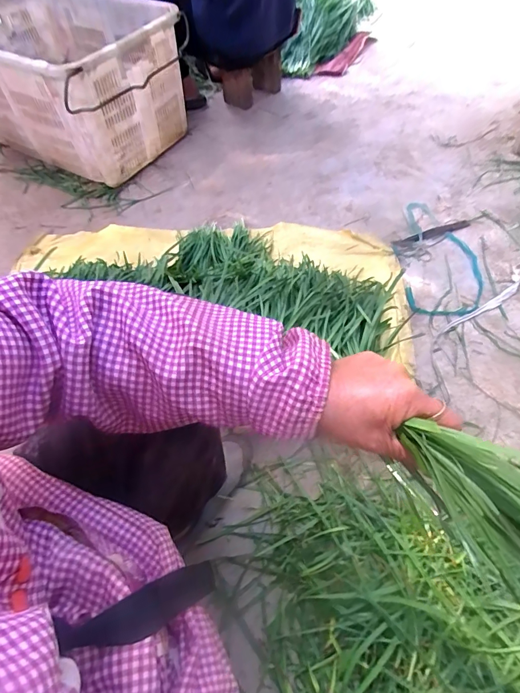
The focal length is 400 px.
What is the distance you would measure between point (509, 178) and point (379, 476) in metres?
1.13

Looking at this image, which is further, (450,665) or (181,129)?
(181,129)

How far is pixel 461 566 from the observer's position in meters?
0.61

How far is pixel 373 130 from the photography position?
154.2cm

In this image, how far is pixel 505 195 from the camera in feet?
4.03

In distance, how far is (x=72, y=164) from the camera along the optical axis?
1.28 m

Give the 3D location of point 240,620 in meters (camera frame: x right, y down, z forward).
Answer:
(-0.029, 0.417, 0.603)

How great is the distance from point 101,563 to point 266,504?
0.45 m

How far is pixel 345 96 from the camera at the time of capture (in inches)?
71.41

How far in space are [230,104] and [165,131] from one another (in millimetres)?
625

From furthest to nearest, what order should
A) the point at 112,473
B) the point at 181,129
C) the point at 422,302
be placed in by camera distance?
1. the point at 181,129
2. the point at 422,302
3. the point at 112,473

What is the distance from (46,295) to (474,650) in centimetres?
68.4

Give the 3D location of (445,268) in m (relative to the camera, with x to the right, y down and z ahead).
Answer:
(0.496, -0.208, 1.057)

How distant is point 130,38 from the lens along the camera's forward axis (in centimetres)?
117.3

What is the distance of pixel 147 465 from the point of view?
15.10 inches

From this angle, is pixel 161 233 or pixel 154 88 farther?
pixel 154 88

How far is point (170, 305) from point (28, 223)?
3.739 ft

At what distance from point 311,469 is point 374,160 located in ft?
3.74

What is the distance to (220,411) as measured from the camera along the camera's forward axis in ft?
1.03

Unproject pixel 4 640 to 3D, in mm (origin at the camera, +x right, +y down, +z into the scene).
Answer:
(-105, 121, 163)

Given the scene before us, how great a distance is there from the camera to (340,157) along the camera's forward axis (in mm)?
1414

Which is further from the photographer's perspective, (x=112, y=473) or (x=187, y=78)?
(x=187, y=78)

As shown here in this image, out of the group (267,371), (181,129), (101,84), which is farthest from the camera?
(181,129)
